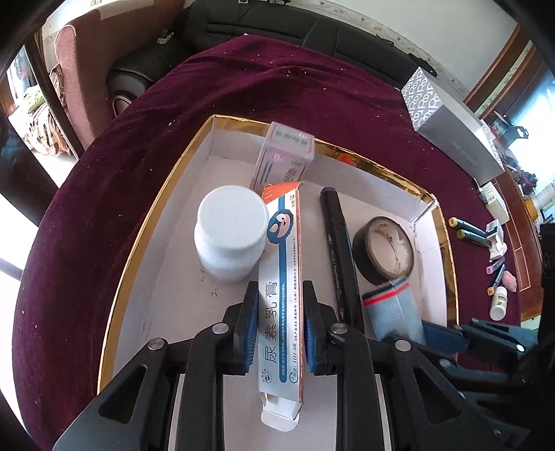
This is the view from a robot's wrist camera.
**How far off is the small upright pale box at (284,156) from whoever took this picture?**
I'd estimate 4.9 inches.

**Range to the dark red cloth at (312,80)?**
It's roughly 11.2 inches from the lens.

**Let me know the depth of pixel (355,352).**
I'd say 2.4 inches.

**Seen from the camera, which is farther off, the gold-rimmed white tray at (166,207) or pixel (353,163)?**
Pixel (353,163), by depth.

**does pixel (289,208) sit further than 6.3 inches away from the lens**
no

